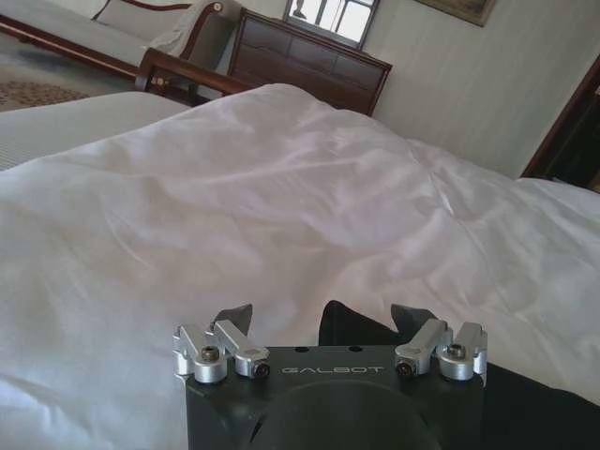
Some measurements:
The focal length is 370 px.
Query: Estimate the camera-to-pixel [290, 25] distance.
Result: About 2.66 m from the camera.
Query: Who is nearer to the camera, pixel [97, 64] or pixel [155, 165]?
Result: Pixel [155, 165] is nearer the lens.
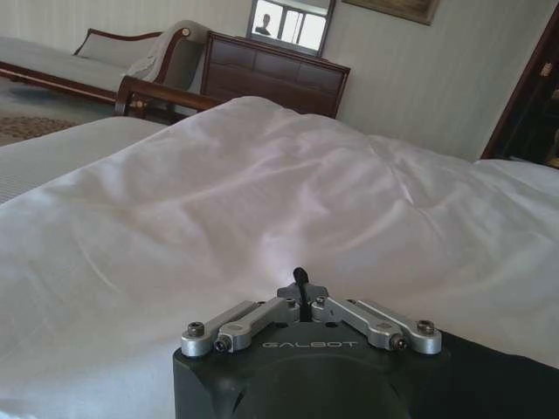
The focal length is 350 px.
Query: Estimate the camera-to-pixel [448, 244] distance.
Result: About 0.48 m from the camera.
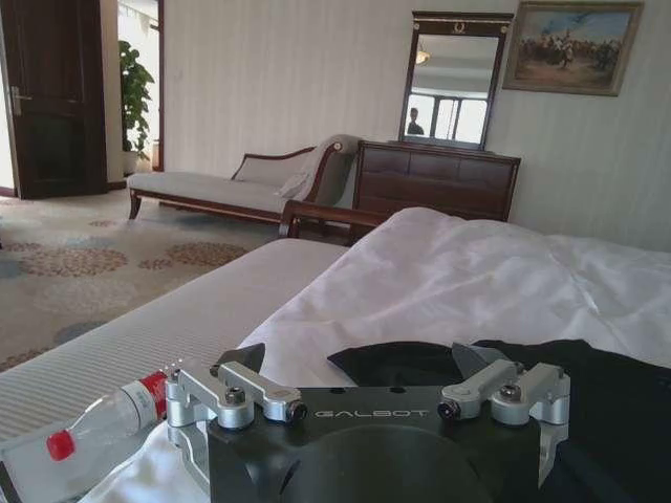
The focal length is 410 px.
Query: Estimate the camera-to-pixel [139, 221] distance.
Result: About 3.49 m from the camera.
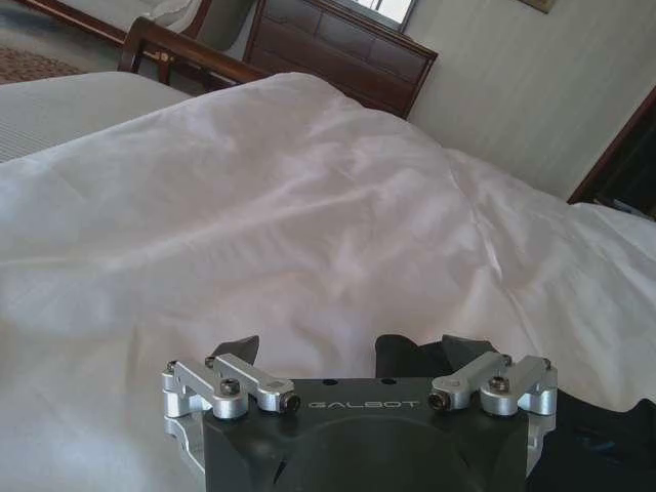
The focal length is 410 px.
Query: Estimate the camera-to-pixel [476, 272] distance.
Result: About 0.49 m from the camera.
